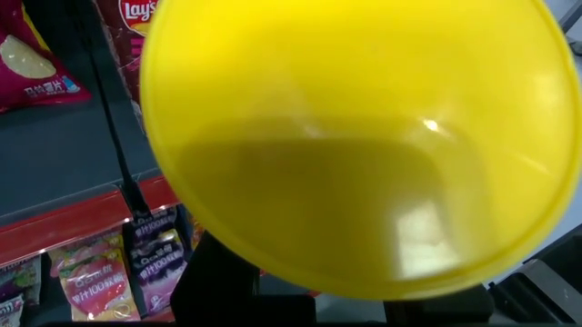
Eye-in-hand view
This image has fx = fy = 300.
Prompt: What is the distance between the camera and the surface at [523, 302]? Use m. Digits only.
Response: 0.432

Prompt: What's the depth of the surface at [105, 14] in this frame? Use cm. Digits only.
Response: 23.3

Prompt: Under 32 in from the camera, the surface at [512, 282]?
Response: yes

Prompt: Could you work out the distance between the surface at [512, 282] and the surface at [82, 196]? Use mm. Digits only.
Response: 588

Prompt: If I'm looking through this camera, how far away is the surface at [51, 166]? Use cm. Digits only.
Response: 31.4

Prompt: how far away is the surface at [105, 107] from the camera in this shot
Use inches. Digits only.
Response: 15.2

